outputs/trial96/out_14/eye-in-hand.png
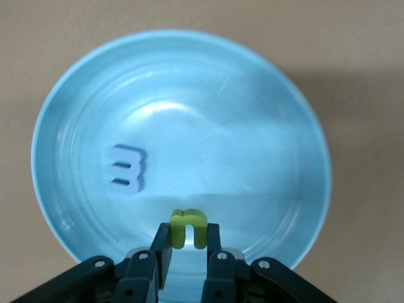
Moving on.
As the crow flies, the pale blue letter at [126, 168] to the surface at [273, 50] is 12.8 centimeters.
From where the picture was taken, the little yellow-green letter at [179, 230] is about 15.2 centimeters away.
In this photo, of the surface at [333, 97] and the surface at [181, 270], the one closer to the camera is the surface at [333, 97].
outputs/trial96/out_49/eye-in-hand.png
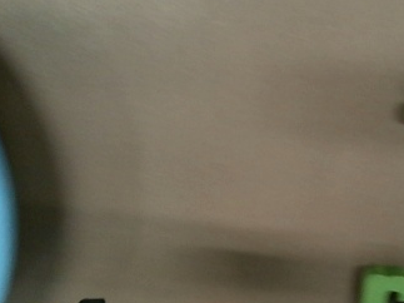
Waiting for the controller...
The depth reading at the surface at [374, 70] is 17.3 centimeters.
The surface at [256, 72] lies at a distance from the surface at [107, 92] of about 6.0 centimeters.
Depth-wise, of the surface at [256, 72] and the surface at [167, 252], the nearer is the surface at [256, 72].
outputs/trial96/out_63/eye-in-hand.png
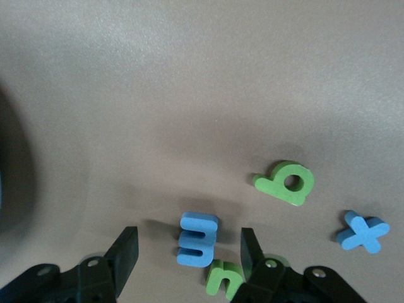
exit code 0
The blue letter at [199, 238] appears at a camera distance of 15.9 centimeters.
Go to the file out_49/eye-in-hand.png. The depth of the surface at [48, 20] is 19.7 centimeters.
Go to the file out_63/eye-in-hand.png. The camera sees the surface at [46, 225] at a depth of 17.1 centimeters.
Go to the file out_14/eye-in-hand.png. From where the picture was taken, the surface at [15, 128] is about 18.8 centimeters away.
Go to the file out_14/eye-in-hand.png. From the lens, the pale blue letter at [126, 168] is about 17.7 centimeters away.
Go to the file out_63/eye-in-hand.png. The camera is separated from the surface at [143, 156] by 15.4 centimeters.
